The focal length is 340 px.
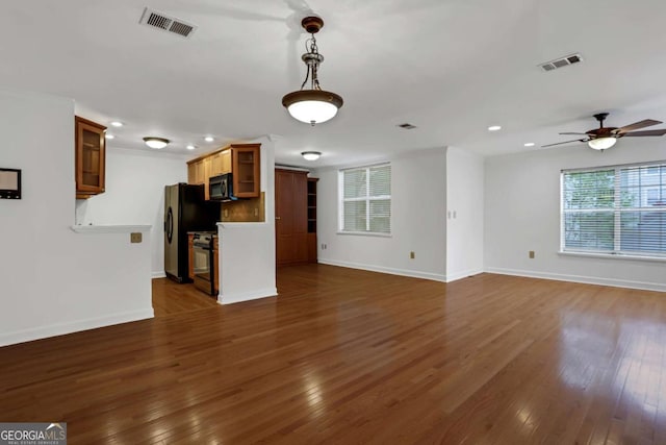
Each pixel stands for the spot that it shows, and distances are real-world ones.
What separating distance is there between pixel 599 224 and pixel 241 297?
6004mm

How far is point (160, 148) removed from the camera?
574 centimetres

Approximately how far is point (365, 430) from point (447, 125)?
12.8ft

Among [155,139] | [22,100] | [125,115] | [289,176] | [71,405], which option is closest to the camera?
[71,405]

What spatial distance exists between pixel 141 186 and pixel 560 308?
692 centimetres

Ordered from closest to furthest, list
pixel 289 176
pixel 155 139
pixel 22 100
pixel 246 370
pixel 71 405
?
pixel 71 405 < pixel 246 370 < pixel 22 100 < pixel 155 139 < pixel 289 176

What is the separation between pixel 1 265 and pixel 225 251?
2.17 meters

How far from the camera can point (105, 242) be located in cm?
368

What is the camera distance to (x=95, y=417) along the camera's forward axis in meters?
1.99

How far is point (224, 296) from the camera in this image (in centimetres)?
461

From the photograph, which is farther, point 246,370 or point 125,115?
point 125,115

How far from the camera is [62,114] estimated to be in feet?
11.3

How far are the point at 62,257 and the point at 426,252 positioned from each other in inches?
211

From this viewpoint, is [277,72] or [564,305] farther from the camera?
[564,305]

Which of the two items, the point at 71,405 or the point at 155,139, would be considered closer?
the point at 71,405

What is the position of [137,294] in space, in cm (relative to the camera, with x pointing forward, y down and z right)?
(388, 82, -223)

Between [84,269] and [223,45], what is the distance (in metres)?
2.78

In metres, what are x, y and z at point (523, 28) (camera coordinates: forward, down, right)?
(2.19, -1.25, 1.23)

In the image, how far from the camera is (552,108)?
3.83 meters

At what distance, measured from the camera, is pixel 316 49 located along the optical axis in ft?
7.89

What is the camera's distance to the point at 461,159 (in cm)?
642

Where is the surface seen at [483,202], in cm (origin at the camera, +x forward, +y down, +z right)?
(709, -41, 314)

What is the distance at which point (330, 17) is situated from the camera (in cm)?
204
